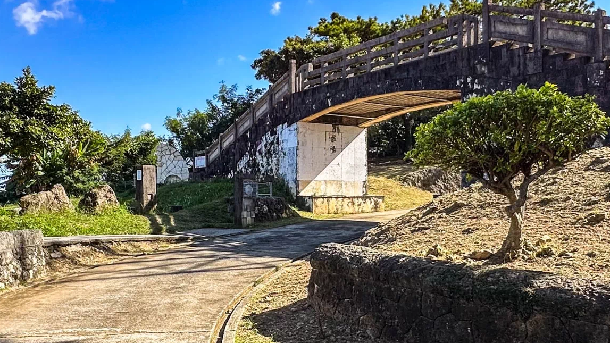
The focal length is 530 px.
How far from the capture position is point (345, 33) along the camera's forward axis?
97.1 feet

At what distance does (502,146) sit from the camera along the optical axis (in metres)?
5.11

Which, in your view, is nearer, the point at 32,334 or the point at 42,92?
the point at 32,334

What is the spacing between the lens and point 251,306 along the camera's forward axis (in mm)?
7218

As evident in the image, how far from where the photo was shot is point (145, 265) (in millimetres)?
10275

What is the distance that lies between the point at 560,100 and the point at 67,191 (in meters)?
15.8

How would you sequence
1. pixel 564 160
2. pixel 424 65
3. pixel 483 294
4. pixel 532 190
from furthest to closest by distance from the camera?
pixel 424 65
pixel 532 190
pixel 564 160
pixel 483 294

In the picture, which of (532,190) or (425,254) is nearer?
(425,254)

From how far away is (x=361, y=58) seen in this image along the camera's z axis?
1840cm

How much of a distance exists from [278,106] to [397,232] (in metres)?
14.1

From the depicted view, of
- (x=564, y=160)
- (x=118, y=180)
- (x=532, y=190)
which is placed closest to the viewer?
(x=564, y=160)

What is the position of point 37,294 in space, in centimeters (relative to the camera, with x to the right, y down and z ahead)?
(-410, 189, 821)

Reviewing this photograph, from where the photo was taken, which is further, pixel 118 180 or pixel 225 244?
pixel 118 180

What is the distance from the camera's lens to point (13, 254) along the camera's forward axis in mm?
8868

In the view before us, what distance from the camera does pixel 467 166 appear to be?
212 inches

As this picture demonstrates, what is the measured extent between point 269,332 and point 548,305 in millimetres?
3423

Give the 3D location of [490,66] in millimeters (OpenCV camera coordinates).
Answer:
(4632, -2598, 13302)

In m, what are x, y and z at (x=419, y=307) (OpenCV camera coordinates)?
(1.03, 1.21, 4.68)

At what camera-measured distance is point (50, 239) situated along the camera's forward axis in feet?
33.9

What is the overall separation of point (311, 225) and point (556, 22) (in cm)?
849

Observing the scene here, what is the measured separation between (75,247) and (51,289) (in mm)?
2169

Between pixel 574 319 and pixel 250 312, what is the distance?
4374mm

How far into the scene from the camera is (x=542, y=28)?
12.0 meters
